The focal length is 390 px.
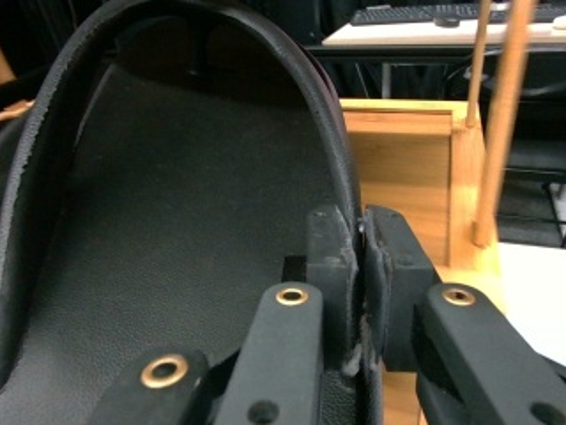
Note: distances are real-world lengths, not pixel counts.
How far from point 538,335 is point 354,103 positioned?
0.265m

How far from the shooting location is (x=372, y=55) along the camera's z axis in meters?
1.097

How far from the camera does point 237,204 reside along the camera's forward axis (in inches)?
6.66

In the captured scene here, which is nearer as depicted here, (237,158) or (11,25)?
(237,158)

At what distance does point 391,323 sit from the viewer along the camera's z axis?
0.076 meters

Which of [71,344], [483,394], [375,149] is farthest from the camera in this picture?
[375,149]

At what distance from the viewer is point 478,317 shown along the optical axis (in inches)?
2.42

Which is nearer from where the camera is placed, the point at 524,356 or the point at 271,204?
the point at 524,356

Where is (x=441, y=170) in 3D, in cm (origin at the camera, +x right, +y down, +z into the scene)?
(9.4, -2.5, 22.1)

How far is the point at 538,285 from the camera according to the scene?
369 mm

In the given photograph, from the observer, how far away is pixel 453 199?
189mm

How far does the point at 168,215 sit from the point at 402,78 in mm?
1766

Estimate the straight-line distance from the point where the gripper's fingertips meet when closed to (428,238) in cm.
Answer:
7.6

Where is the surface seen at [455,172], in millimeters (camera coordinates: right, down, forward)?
(99, -23, 211)

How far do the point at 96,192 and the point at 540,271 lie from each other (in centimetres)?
43.4

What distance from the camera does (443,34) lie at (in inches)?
41.76

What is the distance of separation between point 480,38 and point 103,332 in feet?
0.858

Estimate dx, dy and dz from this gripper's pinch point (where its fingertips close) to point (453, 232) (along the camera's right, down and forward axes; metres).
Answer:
(0.058, 0.003, 0.056)

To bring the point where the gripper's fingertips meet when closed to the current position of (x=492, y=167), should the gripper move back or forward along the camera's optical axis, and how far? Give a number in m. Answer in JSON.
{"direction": "forward", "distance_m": 0.025}

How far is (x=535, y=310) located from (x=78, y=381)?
0.376 meters

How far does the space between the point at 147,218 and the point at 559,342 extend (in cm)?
35.2

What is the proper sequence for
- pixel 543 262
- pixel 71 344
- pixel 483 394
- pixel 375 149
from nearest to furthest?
pixel 483 394 < pixel 71 344 < pixel 375 149 < pixel 543 262

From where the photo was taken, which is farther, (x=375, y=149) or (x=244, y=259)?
(x=375, y=149)

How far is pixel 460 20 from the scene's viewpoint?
1.147 meters

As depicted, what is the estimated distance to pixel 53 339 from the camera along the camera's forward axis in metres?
0.152

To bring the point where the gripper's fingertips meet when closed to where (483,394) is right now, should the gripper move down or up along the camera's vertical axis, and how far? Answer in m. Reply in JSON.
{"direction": "down", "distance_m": 0.017}

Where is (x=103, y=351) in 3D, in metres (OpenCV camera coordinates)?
(-0.063, 0.049, 0.143)
